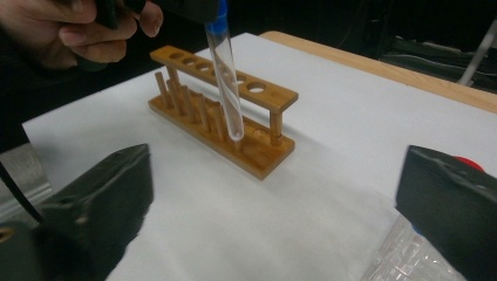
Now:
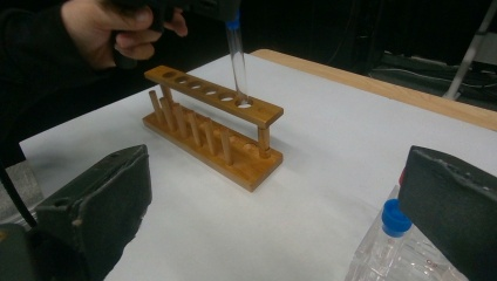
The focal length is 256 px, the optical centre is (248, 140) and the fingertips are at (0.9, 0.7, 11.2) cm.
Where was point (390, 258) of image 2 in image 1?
[416, 257]
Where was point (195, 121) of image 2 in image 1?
[203, 105]
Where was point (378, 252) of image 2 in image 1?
[402, 249]
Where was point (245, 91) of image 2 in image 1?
[256, 75]
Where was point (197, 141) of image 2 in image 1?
[205, 126]
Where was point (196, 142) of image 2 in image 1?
[204, 127]
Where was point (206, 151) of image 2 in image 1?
[215, 137]
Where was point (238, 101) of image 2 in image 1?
[250, 84]
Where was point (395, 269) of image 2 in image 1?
[420, 268]
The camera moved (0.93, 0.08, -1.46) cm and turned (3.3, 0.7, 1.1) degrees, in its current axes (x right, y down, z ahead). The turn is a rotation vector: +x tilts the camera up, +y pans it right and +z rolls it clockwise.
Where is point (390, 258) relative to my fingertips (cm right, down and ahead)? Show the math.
Match in image 1: (416, 257)
Lens distortion: small
With the camera's turn undone = (416, 257) rotated by (-3.3, -0.7, -1.1) degrees = (419, 271)
Parallax in x = 419 − 390 = 29 px
Pixels from centre = 419 − 248 = 171 px
Depth = (focal length × move right − pixels from centre × move ahead) / parallax = (256 × 0.93 − 171 × (-1.46)) / 29 = (238.08 − (-249.66)) / 29 = 487.74 / 29 = 16.8 cm
Right of the camera ≈ 9.5 cm
Down from the camera ≈ 7.9 cm
Offset = (right, down, depth) − fingertips = (9.5, 7.9, 16.8) − (0.9, 0.7, 11.2) = (8.6, 7.2, 5.6) cm
Would the fingertips close on that exact spot? no
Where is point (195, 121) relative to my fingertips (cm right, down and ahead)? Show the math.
Match in image 1: (203, 105)
Lens distortion: small
With the camera's turn undone = (203, 105) rotated by (-3.3, -0.7, -1.1) degrees = (200, 121)
Parallax in x = 200 − 195 = 5 px, too small to triangulate
Estimated depth ≈ 33.1 cm
Right of the camera = (x − centre x) × depth / focal length = (195 − 248) × 33.1 / 256 = -6.9 cm
Down from the camera = (y − centre y) × depth / focal length = (121 − 140) × 33.1 / 256 = -2.5 cm
Offset = (right, down, depth) − fingertips = (-6.9, -2.5, 33.1) − (0.9, 0.7, 11.2) = (-7.8, -3.2, 21.9) cm
Would the fingertips close on that exact spot? no
